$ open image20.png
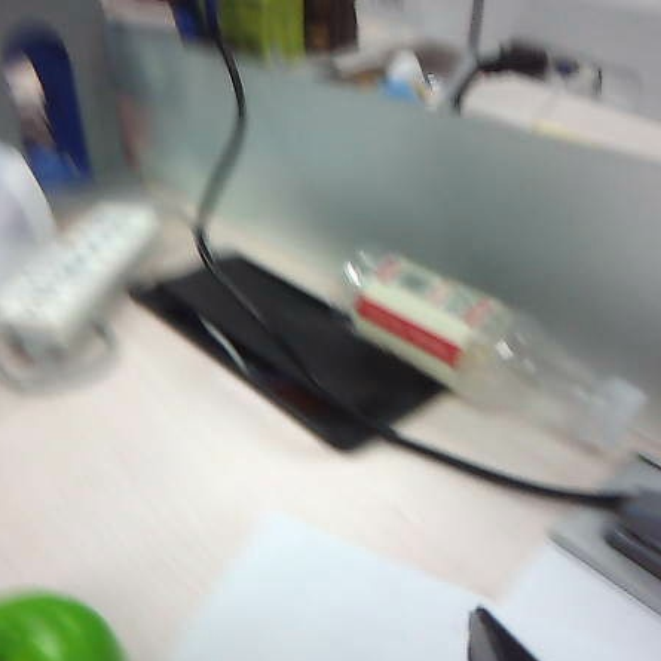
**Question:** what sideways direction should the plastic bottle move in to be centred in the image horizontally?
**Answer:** Left.

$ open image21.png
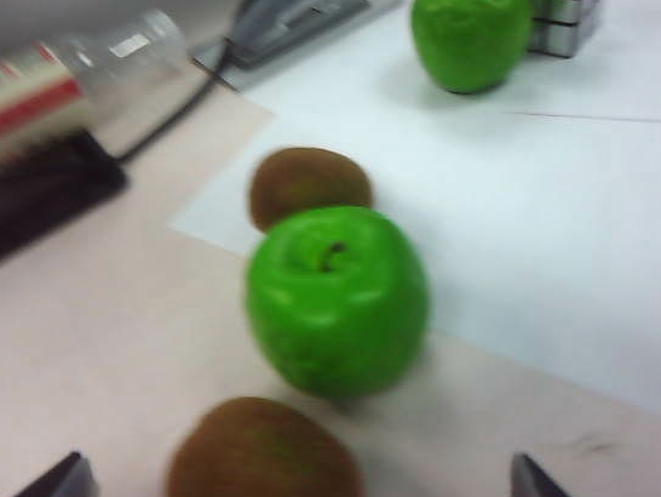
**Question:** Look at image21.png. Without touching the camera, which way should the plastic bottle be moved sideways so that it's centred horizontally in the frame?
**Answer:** Right.

